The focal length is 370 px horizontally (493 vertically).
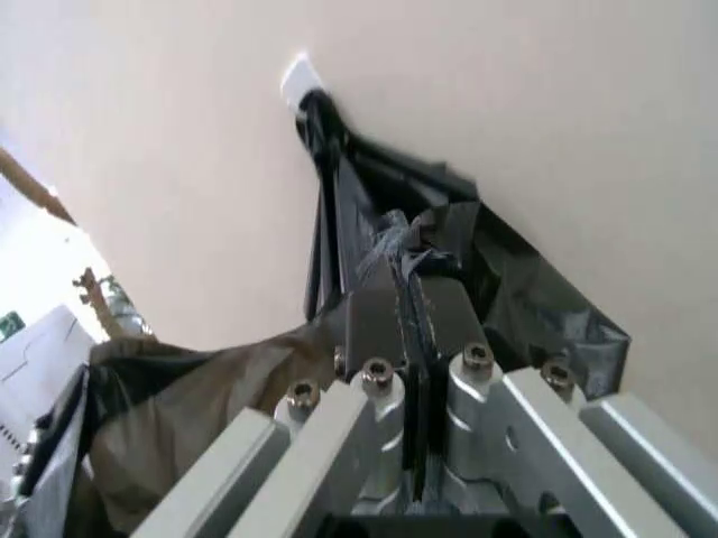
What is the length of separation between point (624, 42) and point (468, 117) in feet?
0.432

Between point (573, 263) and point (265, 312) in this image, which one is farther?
point (265, 312)

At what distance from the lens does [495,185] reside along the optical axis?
0.383 m

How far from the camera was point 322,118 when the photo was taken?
401mm

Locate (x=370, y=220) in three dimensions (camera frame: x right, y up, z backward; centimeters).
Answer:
(1.5, 4.1, -37.9)

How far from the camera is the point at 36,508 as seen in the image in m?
0.199

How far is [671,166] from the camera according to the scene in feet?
1.043

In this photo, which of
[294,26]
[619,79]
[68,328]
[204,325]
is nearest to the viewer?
[619,79]

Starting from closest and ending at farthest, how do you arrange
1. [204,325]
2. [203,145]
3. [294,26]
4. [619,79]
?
1. [619,79]
2. [294,26]
3. [203,145]
4. [204,325]

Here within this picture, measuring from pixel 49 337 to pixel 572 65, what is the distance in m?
1.406

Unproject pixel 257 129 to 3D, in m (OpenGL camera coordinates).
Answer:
(-0.128, 0.140, -0.473)

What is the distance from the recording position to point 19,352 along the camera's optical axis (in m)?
1.045

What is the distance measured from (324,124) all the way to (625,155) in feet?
0.960

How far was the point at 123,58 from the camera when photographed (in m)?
0.516

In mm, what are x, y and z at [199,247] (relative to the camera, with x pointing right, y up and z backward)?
(-262, 31, -606)

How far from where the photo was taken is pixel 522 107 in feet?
1.135

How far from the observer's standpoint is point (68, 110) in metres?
0.602

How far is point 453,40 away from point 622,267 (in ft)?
0.789

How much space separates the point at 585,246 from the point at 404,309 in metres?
0.336

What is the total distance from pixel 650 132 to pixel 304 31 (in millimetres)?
343

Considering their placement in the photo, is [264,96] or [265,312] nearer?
[264,96]

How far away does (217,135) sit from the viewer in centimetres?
50.2

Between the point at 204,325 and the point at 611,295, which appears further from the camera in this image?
the point at 204,325
